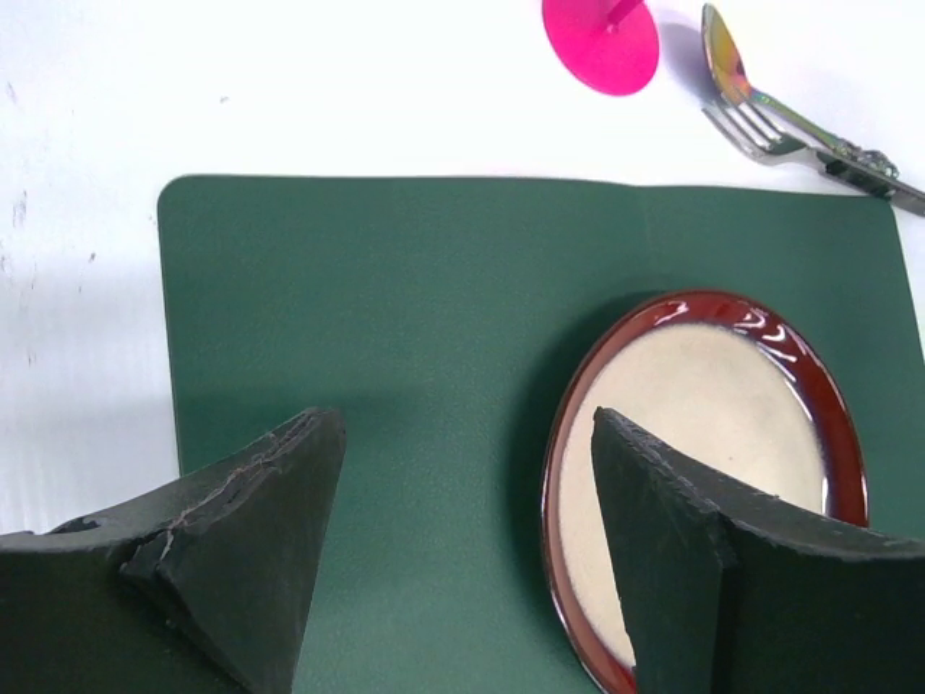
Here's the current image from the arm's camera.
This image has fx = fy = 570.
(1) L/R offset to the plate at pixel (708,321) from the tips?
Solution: Estimate: 0.122 metres right.
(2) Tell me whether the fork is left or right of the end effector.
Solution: right
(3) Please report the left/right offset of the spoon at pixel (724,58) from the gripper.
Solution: Approximately 0.143 metres right.
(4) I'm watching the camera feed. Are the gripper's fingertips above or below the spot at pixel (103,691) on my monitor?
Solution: The gripper's fingertips appear above the spot at pixel (103,691) in the picture.
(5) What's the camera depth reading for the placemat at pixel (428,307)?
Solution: Roughly 0.241 metres.
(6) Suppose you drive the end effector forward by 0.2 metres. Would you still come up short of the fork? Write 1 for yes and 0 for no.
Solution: 1
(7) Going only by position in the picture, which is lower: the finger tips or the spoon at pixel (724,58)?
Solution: In the picture, the finger tips appear lower than the spoon at pixel (724,58).
